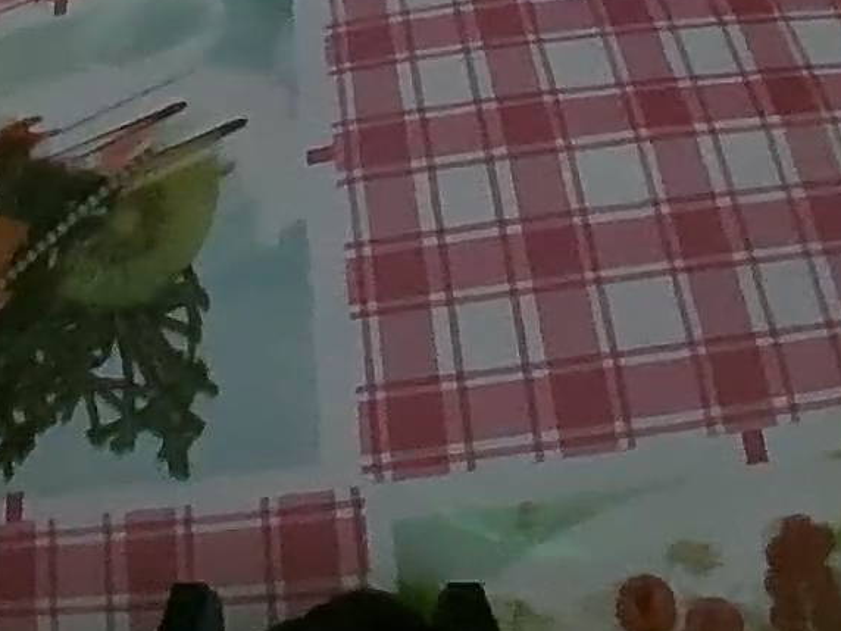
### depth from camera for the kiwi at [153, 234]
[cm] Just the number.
16.9

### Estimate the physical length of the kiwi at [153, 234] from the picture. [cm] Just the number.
3.8

